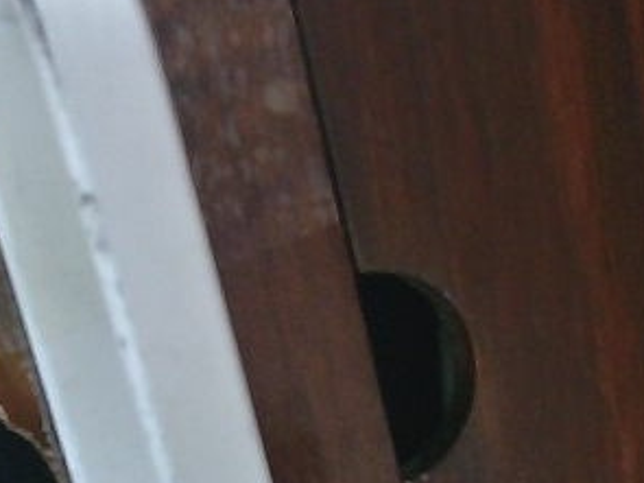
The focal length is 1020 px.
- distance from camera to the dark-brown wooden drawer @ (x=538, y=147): 19.3 cm
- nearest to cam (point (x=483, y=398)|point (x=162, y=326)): Point (x=162, y=326)
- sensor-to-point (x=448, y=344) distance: 18.6 cm
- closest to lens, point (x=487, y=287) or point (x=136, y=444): Point (x=136, y=444)
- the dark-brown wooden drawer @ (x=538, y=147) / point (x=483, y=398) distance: 4.6 cm
